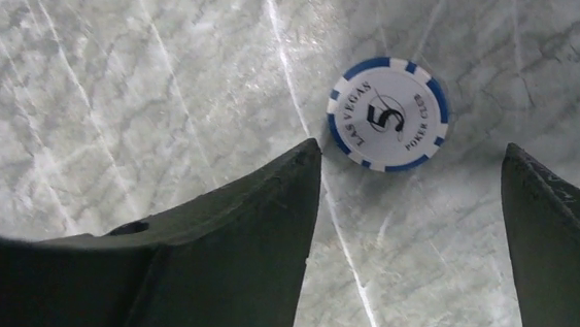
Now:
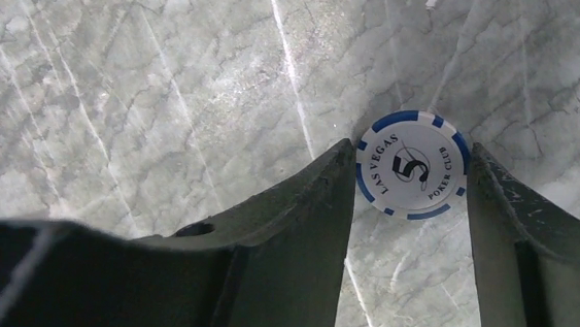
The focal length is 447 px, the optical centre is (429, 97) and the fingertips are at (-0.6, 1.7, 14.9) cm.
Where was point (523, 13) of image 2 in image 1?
out of view
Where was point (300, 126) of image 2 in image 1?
[283, 73]
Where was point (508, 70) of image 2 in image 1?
[497, 14]
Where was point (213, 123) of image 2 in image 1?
[194, 70]
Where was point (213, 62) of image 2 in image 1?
[193, 5]
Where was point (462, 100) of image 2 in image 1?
[449, 46]
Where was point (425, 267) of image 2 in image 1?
[413, 222]
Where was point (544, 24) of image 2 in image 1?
out of view
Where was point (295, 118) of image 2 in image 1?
[277, 64]
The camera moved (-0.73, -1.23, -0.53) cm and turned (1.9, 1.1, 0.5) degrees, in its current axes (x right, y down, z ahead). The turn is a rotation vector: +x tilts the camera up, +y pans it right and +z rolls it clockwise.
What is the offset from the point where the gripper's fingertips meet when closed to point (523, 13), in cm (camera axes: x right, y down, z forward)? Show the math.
In image 1: out of view, so can't triangulate
Estimated depth: about 13.9 cm
Right of the camera = (x - centre x) * depth / focal length = (523 - 429) * 13.9 / 447 = 2.9 cm
Down from the camera = (y - centre y) * depth / focal length = (13 - 97) * 13.9 / 447 = -2.6 cm
Offset = (right, down, depth) - fingertips = (2.9, -2.6, 13.9) - (-0.6, 1.7, 14.9) = (3.5, -4.3, -1.0) cm
Would closing now pinch that exact spot? no
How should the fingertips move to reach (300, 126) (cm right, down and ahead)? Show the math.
In image 1: (283, 73)
Lens distortion: small
With the camera's turn undone = (283, 73) rotated by (-1.9, -1.1, -0.5) degrees = (273, 89)
Parallax in y = 89 - 126 = -37 px
Pixels from centre = 89 - 97 = -8 px
Depth = (focal length * move down - pixels from centre * move ahead) / parallax = (447 * (-1.23) - (-8) * (-0.53)) / (-37) = (-549.81 - 4.24) / (-37) = -554.05 / (-37) = 15.0 cm
Right of the camera = (x - centre x) * depth / focal length = (300 - 429) * 15.0 / 447 = -4.3 cm
Down from the camera = (y - centre y) * depth / focal length = (126 - 97) * 15.0 / 447 = 1.0 cm
Offset = (right, down, depth) - fingertips = (-4.3, 1.0, 15.0) - (-0.6, 1.7, 14.9) = (-3.7, -0.7, 0.1) cm
Would closing now pinch that exact spot? maybe
